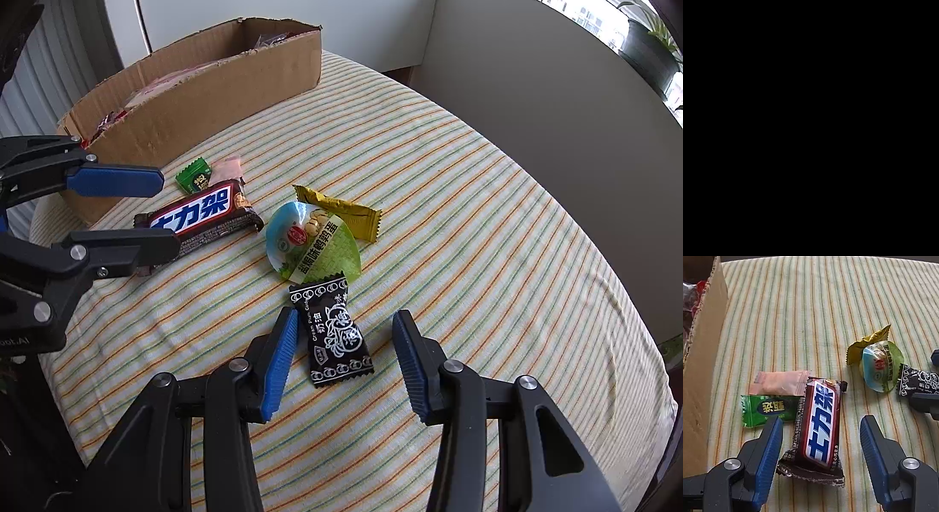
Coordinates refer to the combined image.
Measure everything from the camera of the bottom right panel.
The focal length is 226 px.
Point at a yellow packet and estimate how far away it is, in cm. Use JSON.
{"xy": [868, 341], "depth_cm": 17.3}
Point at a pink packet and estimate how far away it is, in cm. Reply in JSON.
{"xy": [778, 381], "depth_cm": 16.1}
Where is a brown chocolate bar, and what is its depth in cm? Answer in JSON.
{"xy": [820, 426], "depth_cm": 13.6}
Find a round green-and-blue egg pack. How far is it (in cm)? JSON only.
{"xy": [879, 367], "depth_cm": 16.5}
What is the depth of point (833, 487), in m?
0.13
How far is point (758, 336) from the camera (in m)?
0.20
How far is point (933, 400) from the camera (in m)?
0.14
